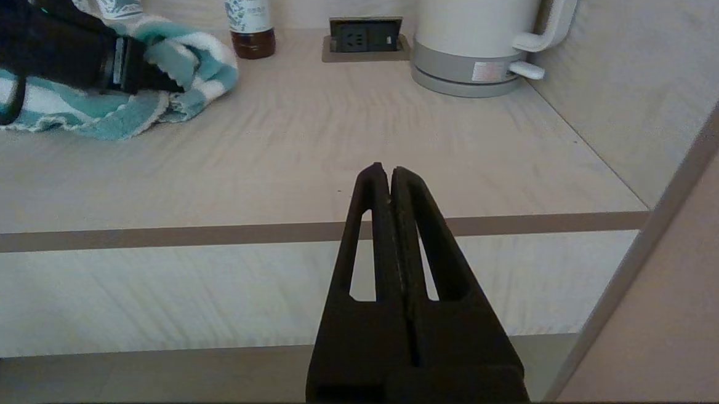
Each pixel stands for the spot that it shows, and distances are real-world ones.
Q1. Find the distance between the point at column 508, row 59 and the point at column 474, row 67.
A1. 3.7 cm

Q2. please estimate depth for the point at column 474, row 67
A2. 42.5 cm

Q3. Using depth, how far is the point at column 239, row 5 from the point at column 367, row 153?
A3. 33.5 cm

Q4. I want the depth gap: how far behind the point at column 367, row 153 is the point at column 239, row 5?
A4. 18.4 cm

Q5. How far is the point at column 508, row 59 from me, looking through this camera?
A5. 42.3 cm

